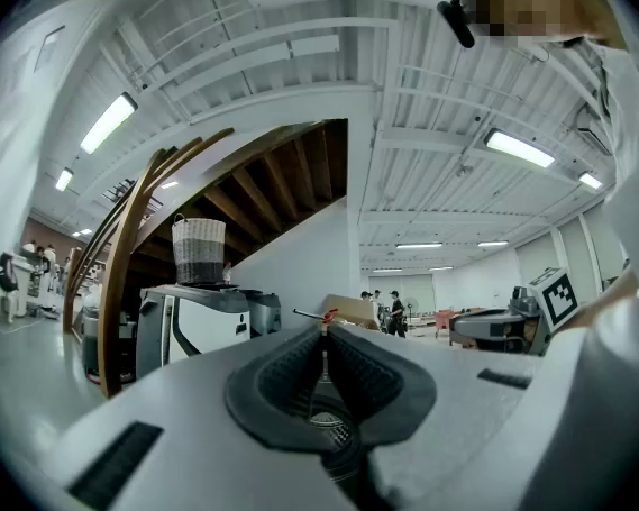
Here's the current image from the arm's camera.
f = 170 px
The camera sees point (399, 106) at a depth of 4 ft.
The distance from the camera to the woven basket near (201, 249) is 3 ft.
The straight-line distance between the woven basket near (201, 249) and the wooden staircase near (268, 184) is 3 ft.
